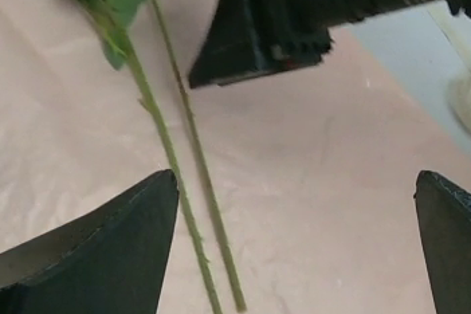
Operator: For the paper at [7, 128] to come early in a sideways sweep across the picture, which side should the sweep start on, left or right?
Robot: Left.
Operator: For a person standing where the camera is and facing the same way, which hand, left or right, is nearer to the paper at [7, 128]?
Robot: Left.
